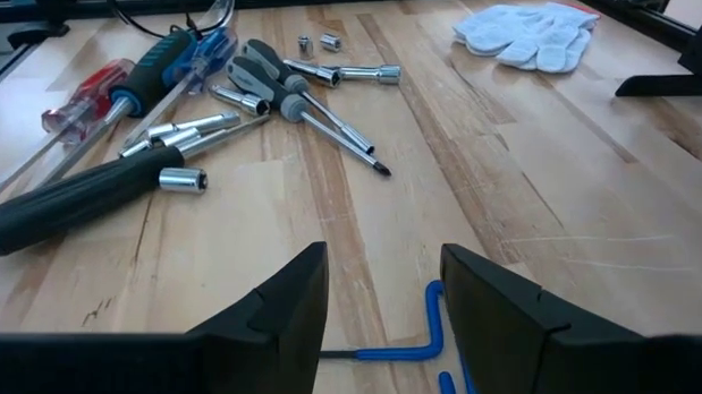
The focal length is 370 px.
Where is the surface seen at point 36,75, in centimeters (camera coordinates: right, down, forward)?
(-32.4, -12.6, 37.4)

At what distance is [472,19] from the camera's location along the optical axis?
0.45 m

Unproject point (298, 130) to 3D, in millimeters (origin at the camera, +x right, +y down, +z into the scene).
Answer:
(-43, -54, 302)

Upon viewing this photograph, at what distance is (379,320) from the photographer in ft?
0.60

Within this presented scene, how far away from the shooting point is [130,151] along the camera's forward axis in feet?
0.86

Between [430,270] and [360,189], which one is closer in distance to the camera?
[430,270]

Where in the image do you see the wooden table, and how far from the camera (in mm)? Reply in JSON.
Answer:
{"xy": [619, 207], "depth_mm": 239}

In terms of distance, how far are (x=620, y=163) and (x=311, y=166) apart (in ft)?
0.76

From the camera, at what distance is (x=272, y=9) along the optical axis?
0.51m

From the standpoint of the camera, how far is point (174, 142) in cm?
26.8

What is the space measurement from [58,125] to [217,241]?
172 mm

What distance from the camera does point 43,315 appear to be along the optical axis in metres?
0.18

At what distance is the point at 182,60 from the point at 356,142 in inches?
7.80

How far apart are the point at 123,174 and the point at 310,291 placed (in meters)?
0.21

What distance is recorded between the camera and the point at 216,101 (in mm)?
334

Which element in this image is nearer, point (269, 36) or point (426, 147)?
point (426, 147)

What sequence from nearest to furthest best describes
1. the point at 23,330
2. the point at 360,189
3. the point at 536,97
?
the point at 23,330, the point at 360,189, the point at 536,97

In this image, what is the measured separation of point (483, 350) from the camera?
0.08 m
